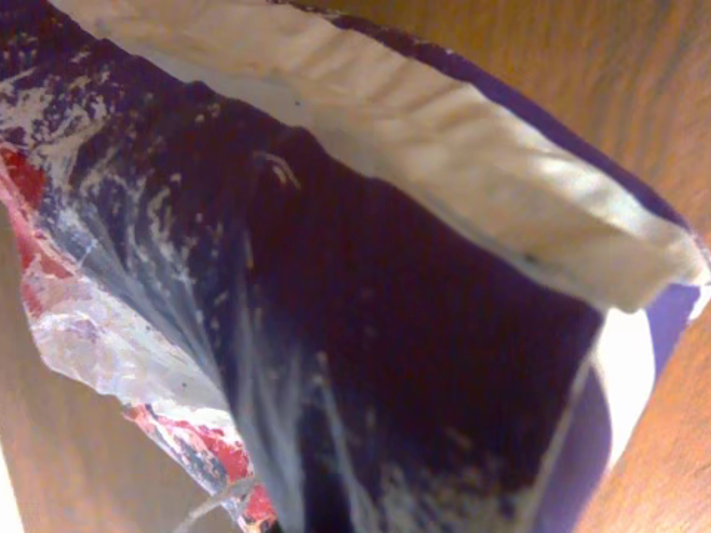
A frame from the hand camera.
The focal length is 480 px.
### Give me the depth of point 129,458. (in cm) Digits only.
34.7

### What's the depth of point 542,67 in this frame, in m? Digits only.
0.168

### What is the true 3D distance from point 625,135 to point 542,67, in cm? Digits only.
3.8

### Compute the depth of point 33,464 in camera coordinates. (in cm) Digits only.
40.4

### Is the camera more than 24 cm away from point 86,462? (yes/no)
Yes

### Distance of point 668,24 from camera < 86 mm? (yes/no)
No

